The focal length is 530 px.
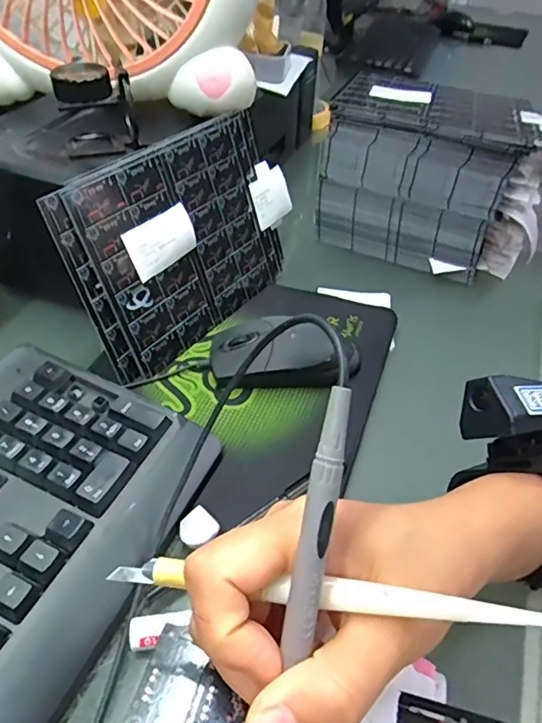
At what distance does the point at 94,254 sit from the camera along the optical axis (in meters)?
0.349

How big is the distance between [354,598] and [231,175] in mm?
356

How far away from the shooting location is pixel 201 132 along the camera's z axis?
40.3 centimetres

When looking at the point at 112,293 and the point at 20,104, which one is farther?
the point at 20,104

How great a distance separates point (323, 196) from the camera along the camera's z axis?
0.530m

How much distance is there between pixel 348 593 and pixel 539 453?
0.127 m

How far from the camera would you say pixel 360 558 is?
0.595 feet

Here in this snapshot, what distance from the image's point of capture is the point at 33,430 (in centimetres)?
31.8

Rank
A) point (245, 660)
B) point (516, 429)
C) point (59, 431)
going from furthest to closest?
point (59, 431) → point (516, 429) → point (245, 660)

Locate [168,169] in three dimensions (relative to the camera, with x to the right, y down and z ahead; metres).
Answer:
(-0.074, -0.139, 0.383)

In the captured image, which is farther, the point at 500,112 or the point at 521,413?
the point at 500,112

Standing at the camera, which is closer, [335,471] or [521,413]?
[335,471]

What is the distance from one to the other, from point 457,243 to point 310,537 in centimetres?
41.0

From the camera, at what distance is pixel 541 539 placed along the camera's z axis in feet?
0.783

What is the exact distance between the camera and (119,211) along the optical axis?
0.357 metres

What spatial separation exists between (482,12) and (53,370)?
233.5cm

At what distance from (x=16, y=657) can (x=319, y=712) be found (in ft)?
0.554

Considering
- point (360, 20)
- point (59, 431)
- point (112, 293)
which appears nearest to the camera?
point (59, 431)

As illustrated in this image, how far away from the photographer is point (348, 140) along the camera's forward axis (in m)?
0.483

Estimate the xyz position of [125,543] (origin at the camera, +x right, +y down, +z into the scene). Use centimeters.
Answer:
(-8.0, 10.0, 29.3)

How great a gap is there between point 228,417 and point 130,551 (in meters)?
0.118

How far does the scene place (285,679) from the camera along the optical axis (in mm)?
162

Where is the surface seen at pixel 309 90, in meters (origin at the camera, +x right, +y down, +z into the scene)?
(0.052, -0.363, 0.699)
